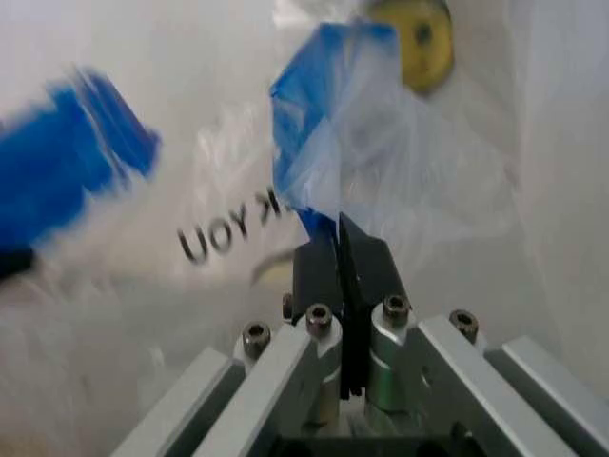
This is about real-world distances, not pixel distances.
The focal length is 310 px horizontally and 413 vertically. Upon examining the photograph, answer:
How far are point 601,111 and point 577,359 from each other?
289 mm

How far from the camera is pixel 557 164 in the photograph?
39.5 centimetres

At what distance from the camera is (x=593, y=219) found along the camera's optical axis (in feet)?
1.330

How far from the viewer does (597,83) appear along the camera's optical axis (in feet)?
1.157

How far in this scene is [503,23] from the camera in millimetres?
361

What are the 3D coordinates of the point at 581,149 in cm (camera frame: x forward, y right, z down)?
(38.0, 35.2, -7.5)

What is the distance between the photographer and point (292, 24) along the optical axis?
41.1 cm

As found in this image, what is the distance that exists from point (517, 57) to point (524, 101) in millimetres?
42

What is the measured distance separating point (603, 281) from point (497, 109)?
9.62 inches

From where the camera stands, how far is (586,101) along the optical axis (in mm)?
361

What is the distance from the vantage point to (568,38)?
1.137 ft

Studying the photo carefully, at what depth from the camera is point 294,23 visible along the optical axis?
40.9cm

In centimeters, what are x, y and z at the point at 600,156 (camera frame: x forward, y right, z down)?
(37.7, 37.2, -6.8)

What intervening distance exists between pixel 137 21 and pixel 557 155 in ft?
2.056

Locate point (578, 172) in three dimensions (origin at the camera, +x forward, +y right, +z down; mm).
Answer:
(391, 357, -55)

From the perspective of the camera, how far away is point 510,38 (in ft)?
1.195

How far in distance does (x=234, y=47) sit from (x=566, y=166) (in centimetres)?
46.8
